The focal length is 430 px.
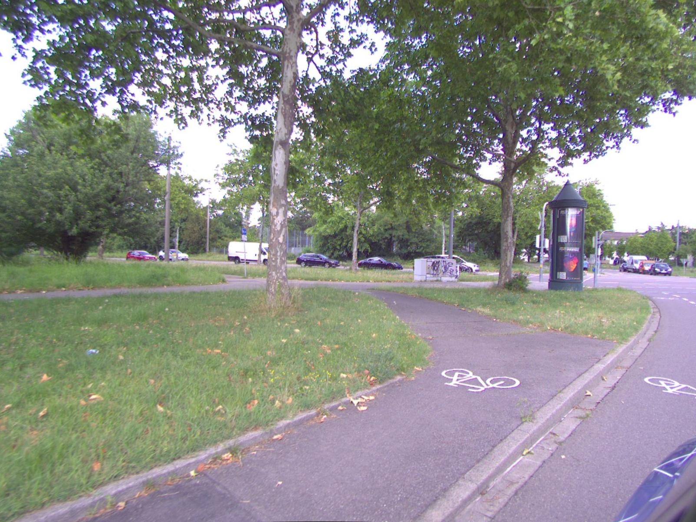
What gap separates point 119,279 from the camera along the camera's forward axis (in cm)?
1505

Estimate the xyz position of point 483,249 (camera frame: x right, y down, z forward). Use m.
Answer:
(18.90, -1.60, 61.61)

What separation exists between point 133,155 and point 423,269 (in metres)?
17.7

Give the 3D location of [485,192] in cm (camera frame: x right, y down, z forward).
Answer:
(1711, -829, 5521)

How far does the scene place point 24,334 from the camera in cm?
579

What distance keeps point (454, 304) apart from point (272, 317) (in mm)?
6447

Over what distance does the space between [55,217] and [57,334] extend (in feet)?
54.2

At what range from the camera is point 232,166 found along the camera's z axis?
124ft

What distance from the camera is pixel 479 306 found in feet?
37.4

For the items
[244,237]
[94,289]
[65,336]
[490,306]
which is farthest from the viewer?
[244,237]

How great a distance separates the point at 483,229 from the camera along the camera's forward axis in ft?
228

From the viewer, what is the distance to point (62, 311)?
26.6 ft

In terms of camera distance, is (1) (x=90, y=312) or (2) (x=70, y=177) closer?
(1) (x=90, y=312)

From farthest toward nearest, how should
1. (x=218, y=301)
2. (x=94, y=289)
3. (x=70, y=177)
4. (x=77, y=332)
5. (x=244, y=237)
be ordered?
(x=244, y=237)
(x=70, y=177)
(x=94, y=289)
(x=218, y=301)
(x=77, y=332)

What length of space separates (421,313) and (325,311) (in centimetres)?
263

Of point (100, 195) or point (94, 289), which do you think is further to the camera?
point (100, 195)

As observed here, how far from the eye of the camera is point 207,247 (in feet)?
254

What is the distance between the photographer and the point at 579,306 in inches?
491

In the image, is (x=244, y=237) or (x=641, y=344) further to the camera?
(x=244, y=237)

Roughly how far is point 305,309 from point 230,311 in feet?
4.97

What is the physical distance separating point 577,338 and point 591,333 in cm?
63

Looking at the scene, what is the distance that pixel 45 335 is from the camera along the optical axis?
5.48 metres

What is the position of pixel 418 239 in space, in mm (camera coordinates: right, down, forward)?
(9476, -2734, 58977)
